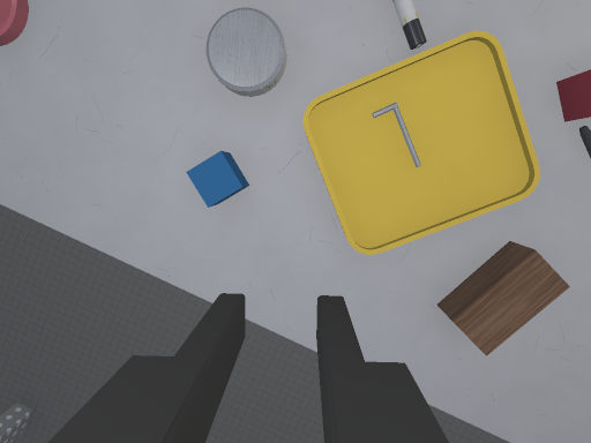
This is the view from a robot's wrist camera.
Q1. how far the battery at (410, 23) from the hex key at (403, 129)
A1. ~11.1 cm

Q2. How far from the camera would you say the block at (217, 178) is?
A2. ~38.2 cm

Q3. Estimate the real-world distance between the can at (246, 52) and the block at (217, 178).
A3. ~13.7 cm

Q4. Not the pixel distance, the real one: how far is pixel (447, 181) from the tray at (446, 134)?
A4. ~5.5 cm

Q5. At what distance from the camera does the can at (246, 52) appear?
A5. ~37.2 cm

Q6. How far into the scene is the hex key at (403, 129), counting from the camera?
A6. ~40.2 cm

